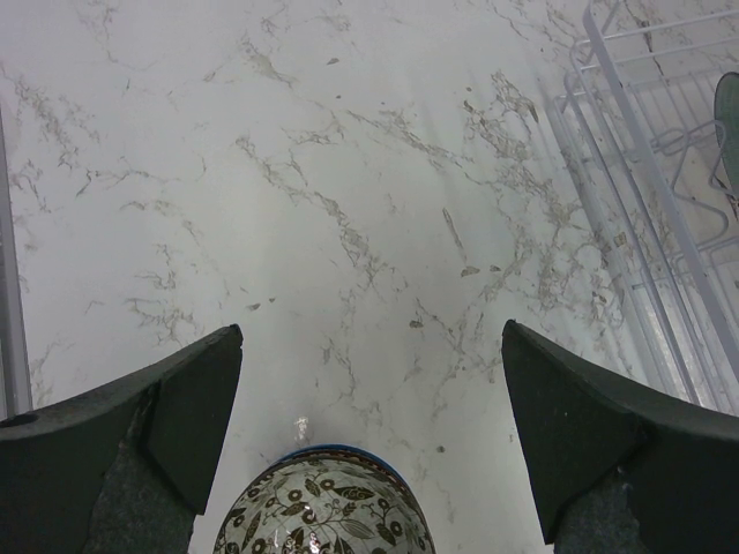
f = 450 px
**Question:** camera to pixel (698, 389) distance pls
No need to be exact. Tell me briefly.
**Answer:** About 35 cm.

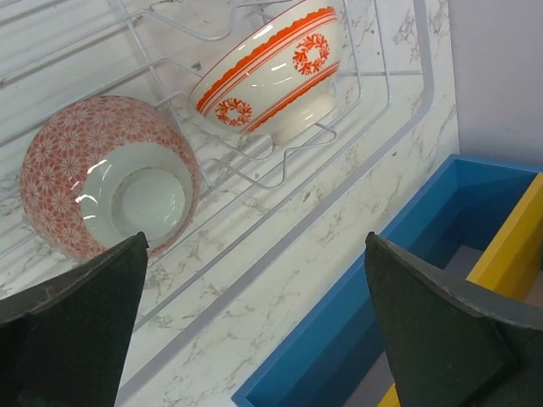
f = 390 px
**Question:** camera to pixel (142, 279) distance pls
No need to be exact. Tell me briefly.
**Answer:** About 15 cm.

